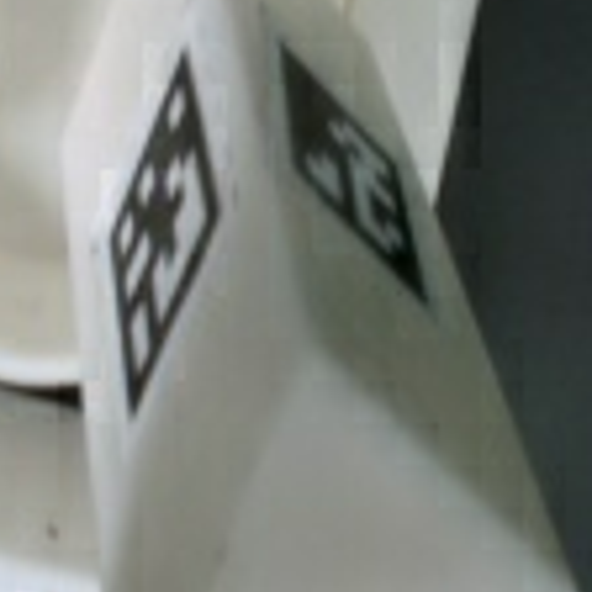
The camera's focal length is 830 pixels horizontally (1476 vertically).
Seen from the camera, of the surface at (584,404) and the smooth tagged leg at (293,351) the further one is the surface at (584,404).
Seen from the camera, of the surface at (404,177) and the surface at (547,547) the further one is the surface at (404,177).
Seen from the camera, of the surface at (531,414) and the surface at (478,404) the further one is the surface at (531,414).
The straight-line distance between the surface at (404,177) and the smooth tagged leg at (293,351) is 38 mm.
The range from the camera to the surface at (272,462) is 81 mm.
